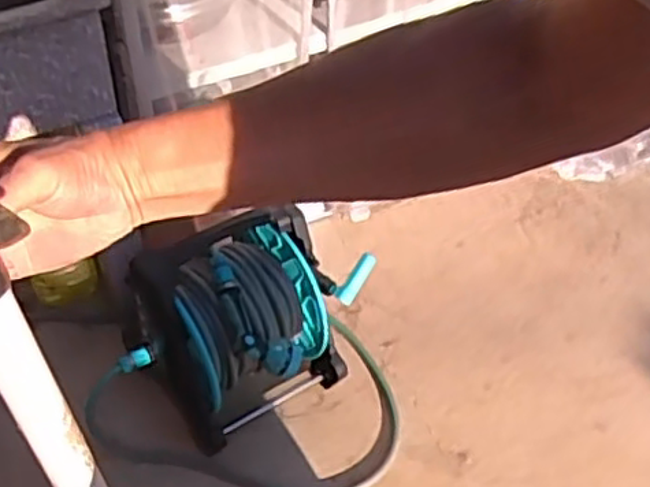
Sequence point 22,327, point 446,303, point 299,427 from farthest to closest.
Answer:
point 446,303 > point 299,427 > point 22,327

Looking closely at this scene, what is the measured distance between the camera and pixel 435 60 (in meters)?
0.43

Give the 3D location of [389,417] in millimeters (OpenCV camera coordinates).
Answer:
(112, 315, 1499)

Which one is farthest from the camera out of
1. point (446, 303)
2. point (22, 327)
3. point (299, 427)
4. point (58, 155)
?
point (446, 303)

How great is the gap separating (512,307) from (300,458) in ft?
1.71

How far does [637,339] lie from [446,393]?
1.284 ft

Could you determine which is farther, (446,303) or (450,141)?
(446,303)

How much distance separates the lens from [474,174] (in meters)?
0.44

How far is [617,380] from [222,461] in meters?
0.72

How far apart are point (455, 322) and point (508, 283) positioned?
0.13 meters

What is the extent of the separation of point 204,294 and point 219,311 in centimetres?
3.7

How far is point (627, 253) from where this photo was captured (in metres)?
1.74

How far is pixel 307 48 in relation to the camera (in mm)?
1674

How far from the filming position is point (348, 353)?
5.265 ft

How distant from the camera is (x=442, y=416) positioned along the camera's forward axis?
4.902 ft

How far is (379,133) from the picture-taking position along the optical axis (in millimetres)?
434

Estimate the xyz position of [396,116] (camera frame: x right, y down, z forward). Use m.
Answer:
(0.034, -0.063, 0.433)

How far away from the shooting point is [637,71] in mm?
369

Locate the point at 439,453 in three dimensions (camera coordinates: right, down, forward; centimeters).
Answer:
(19.3, 36.2, 144.0)

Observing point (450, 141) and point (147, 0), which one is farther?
point (147, 0)

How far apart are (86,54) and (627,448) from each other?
1121 millimetres

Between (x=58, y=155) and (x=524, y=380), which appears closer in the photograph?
(x=58, y=155)

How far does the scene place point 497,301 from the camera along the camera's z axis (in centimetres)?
165.1
